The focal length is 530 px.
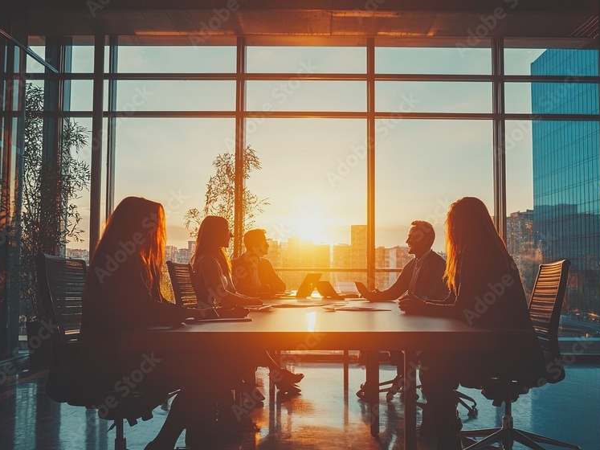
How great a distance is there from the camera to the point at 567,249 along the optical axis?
263 inches

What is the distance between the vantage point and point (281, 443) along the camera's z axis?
3300 mm

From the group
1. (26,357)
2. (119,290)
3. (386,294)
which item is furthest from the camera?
(26,357)

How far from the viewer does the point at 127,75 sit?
7.24 meters

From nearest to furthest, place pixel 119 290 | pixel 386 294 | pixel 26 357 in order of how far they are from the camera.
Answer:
pixel 119 290
pixel 386 294
pixel 26 357

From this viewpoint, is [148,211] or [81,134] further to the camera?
[81,134]

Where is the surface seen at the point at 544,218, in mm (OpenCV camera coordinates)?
(3205, -90, 6875)

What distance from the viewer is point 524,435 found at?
115 inches

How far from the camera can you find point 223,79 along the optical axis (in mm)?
7237

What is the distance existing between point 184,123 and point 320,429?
16.2ft

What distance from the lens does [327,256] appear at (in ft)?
23.5

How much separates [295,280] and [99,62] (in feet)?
12.9

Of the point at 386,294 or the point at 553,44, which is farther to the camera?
the point at 553,44

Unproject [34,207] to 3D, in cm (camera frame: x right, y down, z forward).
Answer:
(-309, -20, 630)

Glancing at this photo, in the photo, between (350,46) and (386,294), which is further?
(350,46)

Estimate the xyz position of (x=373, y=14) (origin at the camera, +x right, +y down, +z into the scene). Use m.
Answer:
(0.88, -2.52, 6.35)

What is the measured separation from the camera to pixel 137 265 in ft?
7.36

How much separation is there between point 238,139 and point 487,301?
17.5ft

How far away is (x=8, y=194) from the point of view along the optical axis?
5.91 metres

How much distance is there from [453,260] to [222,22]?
5146mm

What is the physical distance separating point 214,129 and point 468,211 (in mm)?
5226

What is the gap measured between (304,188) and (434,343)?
219 inches

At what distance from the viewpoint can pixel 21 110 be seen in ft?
20.0
